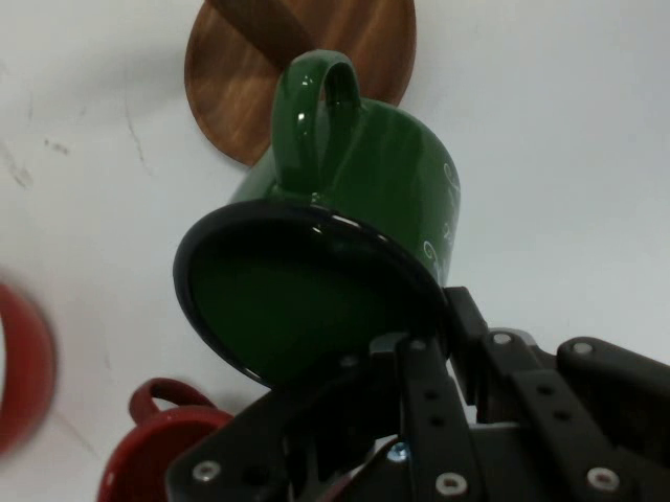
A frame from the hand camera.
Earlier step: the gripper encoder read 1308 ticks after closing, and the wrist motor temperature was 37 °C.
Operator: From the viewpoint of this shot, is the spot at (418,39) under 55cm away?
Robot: Yes.
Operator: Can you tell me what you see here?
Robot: A black gripper is at a green mug with a black rim, above a white surface with red items and a round wooden base with a post.
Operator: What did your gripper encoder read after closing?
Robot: It read 1308 ticks.
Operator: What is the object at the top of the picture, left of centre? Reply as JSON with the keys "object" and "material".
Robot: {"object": "round base with a post", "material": "wood"}
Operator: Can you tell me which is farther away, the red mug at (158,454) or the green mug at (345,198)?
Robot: red mug
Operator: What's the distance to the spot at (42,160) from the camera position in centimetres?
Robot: 44.5
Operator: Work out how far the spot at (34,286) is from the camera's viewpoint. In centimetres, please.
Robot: 43.0
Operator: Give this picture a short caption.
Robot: Green mug at a robot gripper
